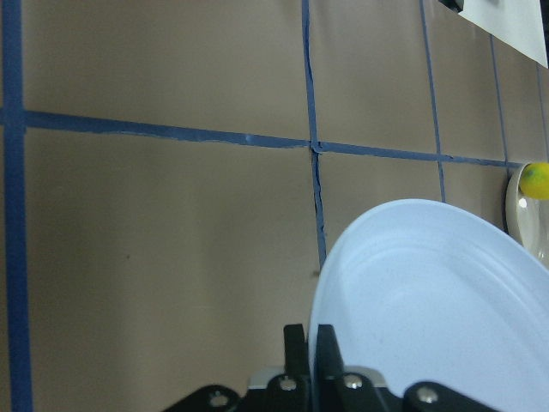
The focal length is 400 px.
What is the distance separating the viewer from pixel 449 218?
21.3 centimetres

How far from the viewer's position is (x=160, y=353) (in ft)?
0.88

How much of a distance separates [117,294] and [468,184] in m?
0.52

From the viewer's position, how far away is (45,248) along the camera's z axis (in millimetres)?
232

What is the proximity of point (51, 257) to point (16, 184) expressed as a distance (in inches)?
1.80

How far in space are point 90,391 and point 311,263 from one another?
0.665 feet

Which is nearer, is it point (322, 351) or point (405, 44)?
point (322, 351)

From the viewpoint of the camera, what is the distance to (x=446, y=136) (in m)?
0.56

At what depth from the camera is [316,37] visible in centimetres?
40.3

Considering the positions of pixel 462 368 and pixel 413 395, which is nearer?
pixel 413 395

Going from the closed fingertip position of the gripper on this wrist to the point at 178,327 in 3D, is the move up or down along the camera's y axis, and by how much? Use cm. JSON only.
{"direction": "down", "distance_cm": 2.7}

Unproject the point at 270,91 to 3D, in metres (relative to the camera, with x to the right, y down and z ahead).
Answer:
(-0.006, -0.104, 0.357)

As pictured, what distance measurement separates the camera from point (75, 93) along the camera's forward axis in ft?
0.82

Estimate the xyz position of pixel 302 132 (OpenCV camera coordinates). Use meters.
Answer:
(0.024, -0.071, 0.377)

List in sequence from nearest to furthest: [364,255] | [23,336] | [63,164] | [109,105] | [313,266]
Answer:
[364,255] < [23,336] < [63,164] < [109,105] < [313,266]

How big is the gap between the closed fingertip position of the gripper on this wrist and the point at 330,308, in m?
0.03

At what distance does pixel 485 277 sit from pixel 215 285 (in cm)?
18.2

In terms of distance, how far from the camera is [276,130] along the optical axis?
35.7 centimetres

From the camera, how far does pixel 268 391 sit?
0.11 metres

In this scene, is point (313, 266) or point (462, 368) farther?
point (313, 266)

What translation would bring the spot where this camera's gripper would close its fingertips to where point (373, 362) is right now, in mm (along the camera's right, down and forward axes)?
(33, 15, 25)

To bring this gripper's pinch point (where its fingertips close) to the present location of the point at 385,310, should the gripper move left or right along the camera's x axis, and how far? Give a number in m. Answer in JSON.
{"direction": "right", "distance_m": 0.041}

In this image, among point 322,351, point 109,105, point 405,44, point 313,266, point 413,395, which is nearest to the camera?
point 413,395

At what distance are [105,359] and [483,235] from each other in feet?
0.77

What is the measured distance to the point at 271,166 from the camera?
0.35m

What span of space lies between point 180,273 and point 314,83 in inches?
9.01

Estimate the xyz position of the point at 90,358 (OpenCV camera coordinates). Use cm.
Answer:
(-11.3, 9.2, 24.1)
